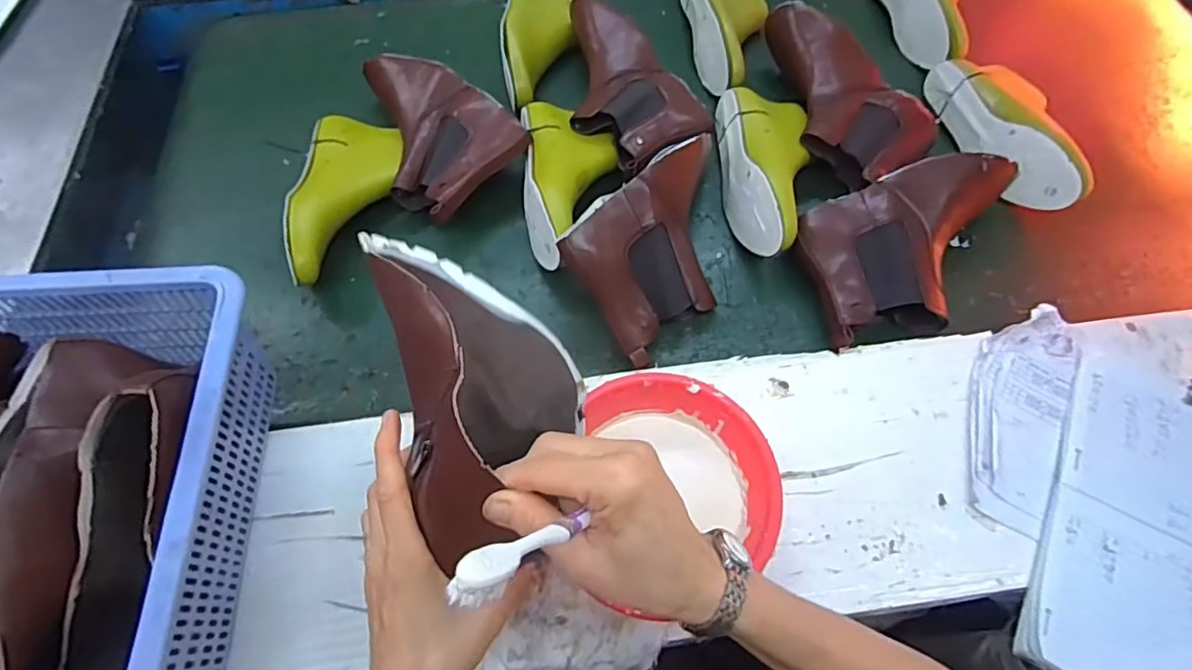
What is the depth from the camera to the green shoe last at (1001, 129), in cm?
74.7
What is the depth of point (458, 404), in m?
0.34
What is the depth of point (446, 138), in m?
0.71
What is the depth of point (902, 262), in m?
0.60
